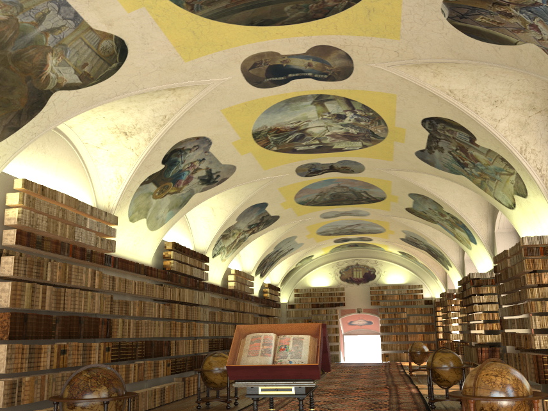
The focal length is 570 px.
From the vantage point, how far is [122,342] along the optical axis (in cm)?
1419

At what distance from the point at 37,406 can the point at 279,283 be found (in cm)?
2624

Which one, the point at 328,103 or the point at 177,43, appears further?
the point at 328,103

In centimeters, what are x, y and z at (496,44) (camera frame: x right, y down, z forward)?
(375, -271, 951)

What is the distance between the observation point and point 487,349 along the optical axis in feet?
63.5

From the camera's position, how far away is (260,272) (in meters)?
31.5

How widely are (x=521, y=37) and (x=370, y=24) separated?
2.65 m

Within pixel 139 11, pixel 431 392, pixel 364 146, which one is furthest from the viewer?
pixel 364 146

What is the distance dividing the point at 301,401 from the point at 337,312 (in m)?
30.2

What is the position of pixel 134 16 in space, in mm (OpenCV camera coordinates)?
(-2362, -3184, 9647)

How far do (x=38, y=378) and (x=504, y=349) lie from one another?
15301 mm

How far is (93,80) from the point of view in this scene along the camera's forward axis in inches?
422

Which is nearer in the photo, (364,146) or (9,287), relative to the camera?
(9,287)

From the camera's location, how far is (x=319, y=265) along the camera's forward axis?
1534 inches

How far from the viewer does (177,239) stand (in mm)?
20421

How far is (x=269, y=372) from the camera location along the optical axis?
7.56 m

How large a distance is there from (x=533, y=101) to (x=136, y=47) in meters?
8.19

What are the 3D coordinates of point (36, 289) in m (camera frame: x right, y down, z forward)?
(-4.52, 1.61, 10.90)

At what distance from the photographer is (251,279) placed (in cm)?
2877

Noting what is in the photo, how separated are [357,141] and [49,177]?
869cm

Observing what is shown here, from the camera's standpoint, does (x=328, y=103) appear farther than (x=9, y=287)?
Yes

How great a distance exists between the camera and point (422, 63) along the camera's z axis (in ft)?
37.4

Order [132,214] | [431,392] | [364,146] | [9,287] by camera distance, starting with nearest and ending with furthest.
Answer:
[9,287] < [431,392] < [132,214] < [364,146]
